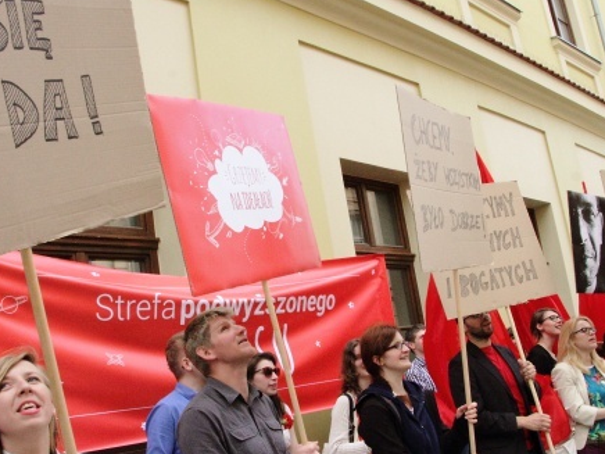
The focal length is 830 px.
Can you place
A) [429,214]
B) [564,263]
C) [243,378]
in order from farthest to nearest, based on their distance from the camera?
[564,263] → [429,214] → [243,378]

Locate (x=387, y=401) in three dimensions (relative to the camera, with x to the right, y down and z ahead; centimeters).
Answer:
(38, 78, 370)

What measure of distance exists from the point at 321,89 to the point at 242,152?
325cm

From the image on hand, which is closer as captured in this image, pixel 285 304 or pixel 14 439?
pixel 14 439

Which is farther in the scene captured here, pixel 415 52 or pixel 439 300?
pixel 415 52

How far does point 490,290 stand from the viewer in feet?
15.9

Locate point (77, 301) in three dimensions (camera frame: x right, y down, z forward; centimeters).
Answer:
(-106, 35, 391)

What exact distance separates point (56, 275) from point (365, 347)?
148 centimetres

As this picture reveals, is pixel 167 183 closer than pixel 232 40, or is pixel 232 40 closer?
pixel 167 183

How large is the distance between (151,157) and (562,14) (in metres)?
11.4

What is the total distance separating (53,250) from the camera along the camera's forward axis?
4.64 meters

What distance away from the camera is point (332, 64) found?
7.00 m

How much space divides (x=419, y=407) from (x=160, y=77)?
2754 millimetres

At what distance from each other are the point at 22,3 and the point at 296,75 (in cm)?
447

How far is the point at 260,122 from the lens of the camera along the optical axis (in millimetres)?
3792

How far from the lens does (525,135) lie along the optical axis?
9.77 meters

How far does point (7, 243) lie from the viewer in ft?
6.12

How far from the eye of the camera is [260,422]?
9.98 ft

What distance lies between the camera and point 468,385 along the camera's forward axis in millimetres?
4081

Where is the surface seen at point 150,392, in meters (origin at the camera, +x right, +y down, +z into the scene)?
(-0.75, 0.82, 4.10)

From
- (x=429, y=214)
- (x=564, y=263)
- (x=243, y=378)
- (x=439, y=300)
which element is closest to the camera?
(x=243, y=378)

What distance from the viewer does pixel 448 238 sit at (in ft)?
14.2

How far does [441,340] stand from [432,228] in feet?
4.79
